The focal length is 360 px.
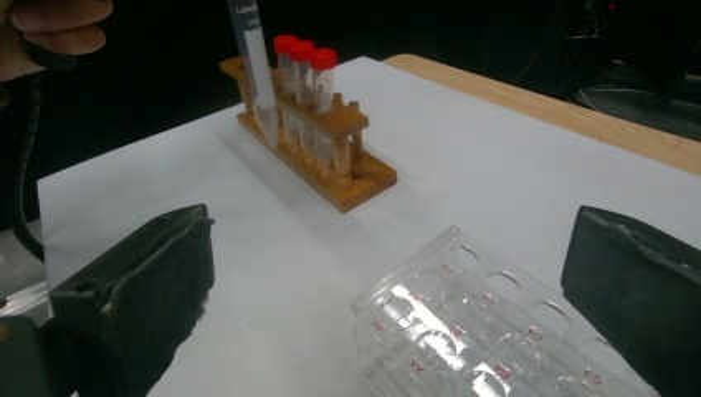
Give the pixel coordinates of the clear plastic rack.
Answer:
[486, 339]

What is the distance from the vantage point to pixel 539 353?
5.87 inches

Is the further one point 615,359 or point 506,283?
point 506,283

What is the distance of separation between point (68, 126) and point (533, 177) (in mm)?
1053

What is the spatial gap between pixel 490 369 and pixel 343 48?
56.14 inches

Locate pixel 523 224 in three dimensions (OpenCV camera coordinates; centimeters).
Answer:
(14.3, 2.2, 29.6)

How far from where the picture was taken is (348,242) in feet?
0.990

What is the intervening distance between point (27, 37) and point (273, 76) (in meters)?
0.195

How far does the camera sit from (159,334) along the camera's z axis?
0.067 metres

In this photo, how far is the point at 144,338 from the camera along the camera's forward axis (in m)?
0.063

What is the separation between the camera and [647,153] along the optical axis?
0.381 metres

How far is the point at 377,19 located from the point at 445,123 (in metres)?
1.201

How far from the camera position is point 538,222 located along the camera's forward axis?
0.296 metres

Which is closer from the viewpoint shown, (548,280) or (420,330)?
(420,330)

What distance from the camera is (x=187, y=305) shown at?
0.249ft

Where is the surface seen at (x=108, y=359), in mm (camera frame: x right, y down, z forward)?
(-38, 25, 56)

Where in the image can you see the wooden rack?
(331, 156)

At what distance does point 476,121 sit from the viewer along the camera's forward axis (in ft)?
1.392

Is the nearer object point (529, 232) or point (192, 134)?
point (529, 232)
